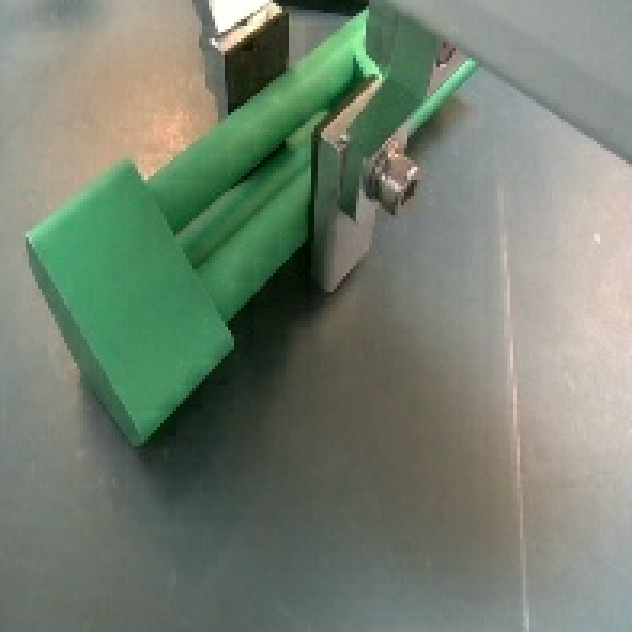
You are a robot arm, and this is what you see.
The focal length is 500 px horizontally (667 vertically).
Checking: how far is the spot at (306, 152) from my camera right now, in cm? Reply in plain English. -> In this image, the depth of the spot at (306, 152) is roughly 15.1 cm.
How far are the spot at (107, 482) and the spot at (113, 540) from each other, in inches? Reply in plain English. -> The spot at (107, 482) and the spot at (113, 540) sit about 0.4 in from each other.
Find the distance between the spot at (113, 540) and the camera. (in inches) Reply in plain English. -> Relative to the camera, the spot at (113, 540) sits at a depth of 4.3 in.
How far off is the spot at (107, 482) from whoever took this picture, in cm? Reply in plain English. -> The camera sees the spot at (107, 482) at a depth of 11.6 cm.
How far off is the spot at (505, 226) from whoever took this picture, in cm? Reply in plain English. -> Seen from the camera, the spot at (505, 226) lies at a depth of 16.3 cm.
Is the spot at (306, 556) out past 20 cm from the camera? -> No.
